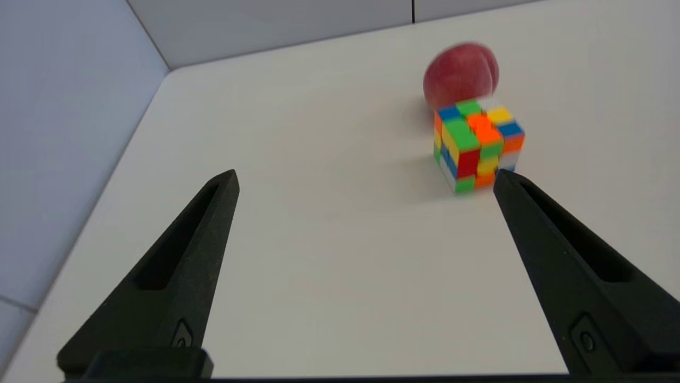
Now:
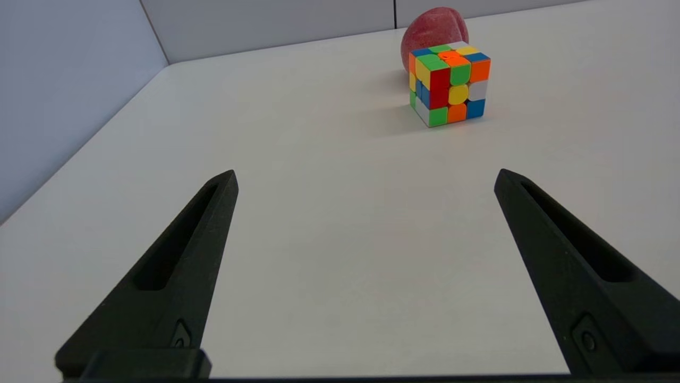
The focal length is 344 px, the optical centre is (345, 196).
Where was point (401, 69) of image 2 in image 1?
[424, 99]
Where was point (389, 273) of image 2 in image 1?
out of view
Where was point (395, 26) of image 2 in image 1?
[413, 21]
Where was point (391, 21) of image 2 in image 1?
[408, 16]
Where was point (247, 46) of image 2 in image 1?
[251, 47]
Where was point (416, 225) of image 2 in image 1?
[443, 337]
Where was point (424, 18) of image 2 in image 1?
[450, 57]
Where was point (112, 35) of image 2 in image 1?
[108, 59]
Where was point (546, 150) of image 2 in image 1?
hidden
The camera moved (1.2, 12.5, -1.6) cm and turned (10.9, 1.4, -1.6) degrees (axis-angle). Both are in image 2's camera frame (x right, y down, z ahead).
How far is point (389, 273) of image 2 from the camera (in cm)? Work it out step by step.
Match in image 1: out of view, so can't triangulate
Depth by eye ≈ 21.0 cm
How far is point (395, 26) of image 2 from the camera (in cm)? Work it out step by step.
Match in image 1: (413, 21)
Lens distortion: small
Without the rotation = (413, 21) rotated by (-10.9, -1.4, 1.6) degrees = (403, 99)
Disparity in y = 99 - 26 = 73 px
Pixels from centre = 99 - 196 = -97 px
Depth = (focal length · move down - pixels from centre · move ahead) / disparity = (344 · 12.5 - (-97) · (-1.6)) / 73 = (4300 - 155.2) / 73 = 4144.8 / 73 = 56.8 cm
